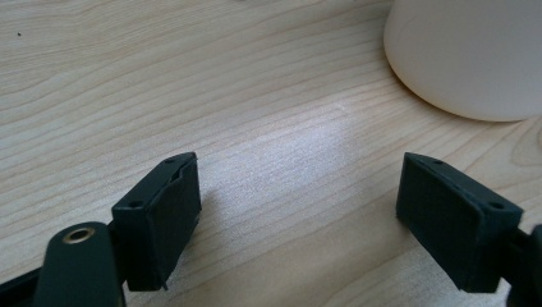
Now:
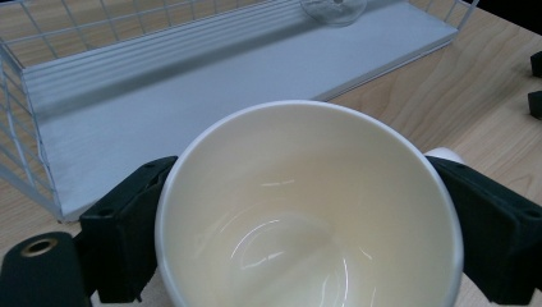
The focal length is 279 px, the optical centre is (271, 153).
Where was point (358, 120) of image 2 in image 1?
out of view
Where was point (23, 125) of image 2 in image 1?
out of view
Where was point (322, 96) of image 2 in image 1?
out of view
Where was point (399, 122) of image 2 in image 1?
out of view
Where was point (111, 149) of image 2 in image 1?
out of view
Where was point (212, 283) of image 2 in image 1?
out of view
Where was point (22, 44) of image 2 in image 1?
out of view
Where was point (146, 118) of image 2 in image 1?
out of view
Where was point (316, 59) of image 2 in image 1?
out of view
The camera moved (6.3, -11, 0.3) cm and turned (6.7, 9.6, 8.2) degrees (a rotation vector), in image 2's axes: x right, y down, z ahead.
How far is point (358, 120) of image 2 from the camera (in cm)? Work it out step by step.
Same point in image 1: out of view, so can't triangulate
Depth ≈ 9.4 cm
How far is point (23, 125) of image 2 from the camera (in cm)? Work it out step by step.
Same point in image 1: out of view, so can't triangulate
Depth ≈ 20.9 cm
